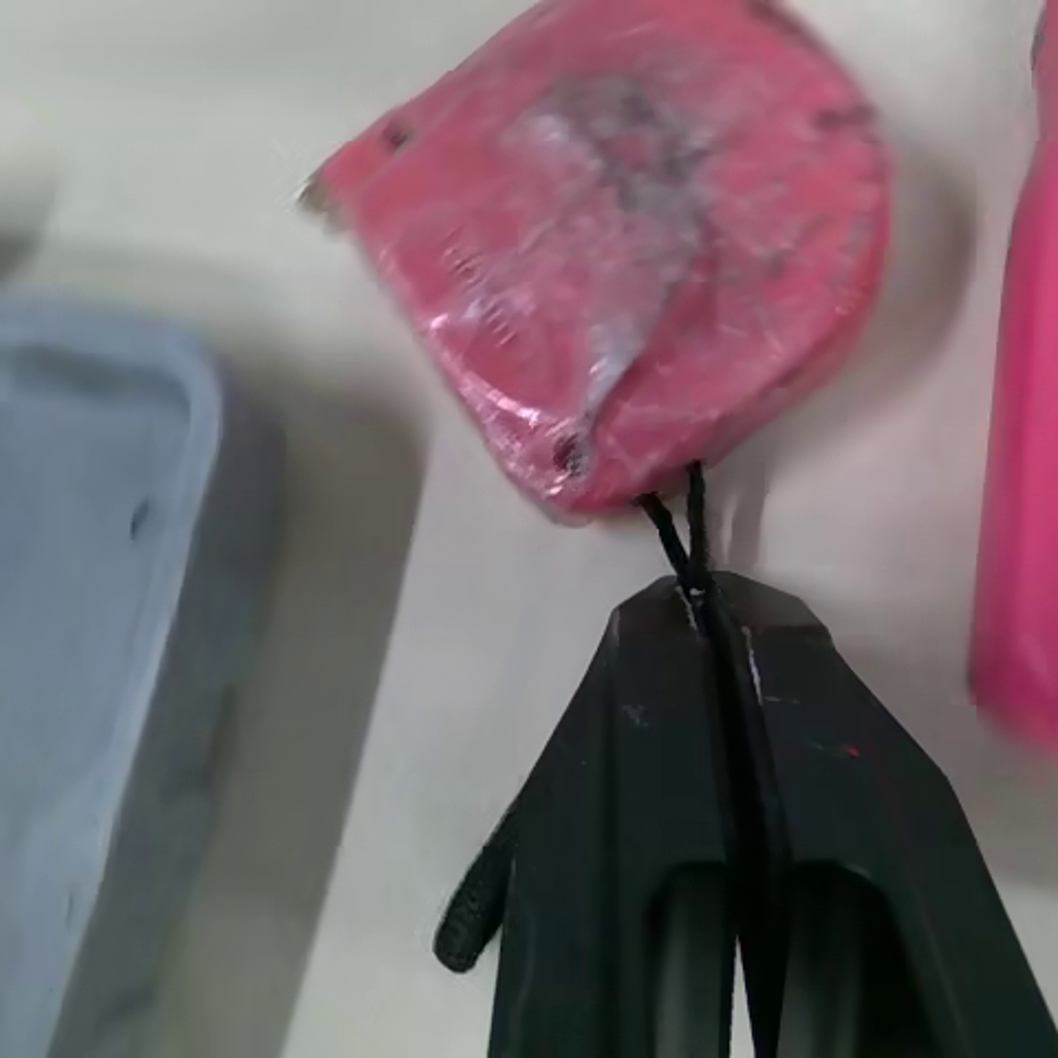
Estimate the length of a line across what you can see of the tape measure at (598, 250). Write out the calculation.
Real size ≈ 5.5 cm
Endpoints: (439, 370), (841, 69)
Apparent size = √((841 - 439)² + (370 - 69)²) = 502 px
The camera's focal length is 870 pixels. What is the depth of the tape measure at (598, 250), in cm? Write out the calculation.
Distance from the camera = focal length × real size / apparent size = 870 × 5.5 / 502 = 9.5 cm
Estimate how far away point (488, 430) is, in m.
0.094
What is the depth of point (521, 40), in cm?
10.0
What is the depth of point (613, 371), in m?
0.091
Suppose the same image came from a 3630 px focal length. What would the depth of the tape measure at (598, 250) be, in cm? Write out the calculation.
Distance from the camera = focal length × real size / apparent size = 3630 × 5.5 / 502 = 39.8 cm
